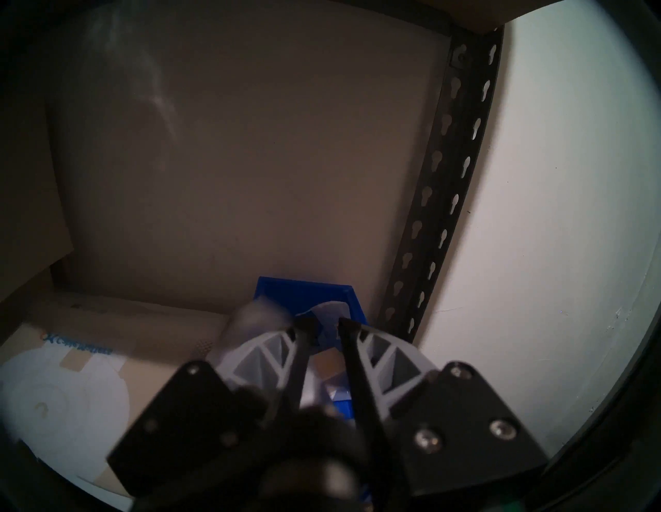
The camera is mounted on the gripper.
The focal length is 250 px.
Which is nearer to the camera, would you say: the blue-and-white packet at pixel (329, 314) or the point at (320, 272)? The blue-and-white packet at pixel (329, 314) sits closer.
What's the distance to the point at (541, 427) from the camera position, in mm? 543 mm.
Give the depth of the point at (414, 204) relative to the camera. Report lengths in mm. Approximately 273 mm.
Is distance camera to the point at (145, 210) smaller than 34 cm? Yes.
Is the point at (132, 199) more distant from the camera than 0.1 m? Yes.
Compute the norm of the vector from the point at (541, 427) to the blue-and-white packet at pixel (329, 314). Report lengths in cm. Roughly 79.1 cm in a straight line.
